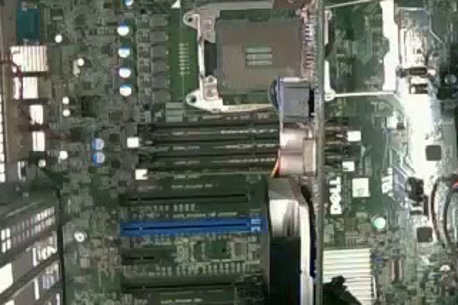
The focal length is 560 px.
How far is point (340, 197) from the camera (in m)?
0.394
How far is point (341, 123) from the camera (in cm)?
39.1
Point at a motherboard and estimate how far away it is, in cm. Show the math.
Pixel: (151, 114)
Edge pixels: (31, 147), (449, 129)
Size in pixels = √((449 − 31)² + (147 − 129)²) = 418 px
Physical size ≈ 28.6 cm
Distance = focal length × physical size / size in pixels = 560 × 28.6 / 418 = 38.3 cm
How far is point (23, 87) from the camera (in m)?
0.358
